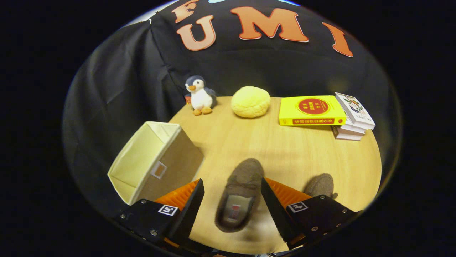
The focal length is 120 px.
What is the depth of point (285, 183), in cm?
27.5
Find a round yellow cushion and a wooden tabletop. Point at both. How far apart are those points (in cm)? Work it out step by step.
Round yellow cushion: pixel (250, 101), depth ≈ 44.0 cm
Wooden tabletop: pixel (284, 153), depth ≈ 34.4 cm
Gap across the image ≈ 23.6 cm
Depth gap = 44.0 - 34.4 = 9.6 cm
Total distance = √(gap across the image² + depth gap²) = √(23.6² + 9.6²) = 25.5 cm
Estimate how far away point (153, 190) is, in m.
0.186
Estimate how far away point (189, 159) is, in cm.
31.6
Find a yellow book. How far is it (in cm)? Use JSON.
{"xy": [312, 110], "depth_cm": 36.5}
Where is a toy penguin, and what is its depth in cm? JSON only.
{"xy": [200, 95], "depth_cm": 55.3}
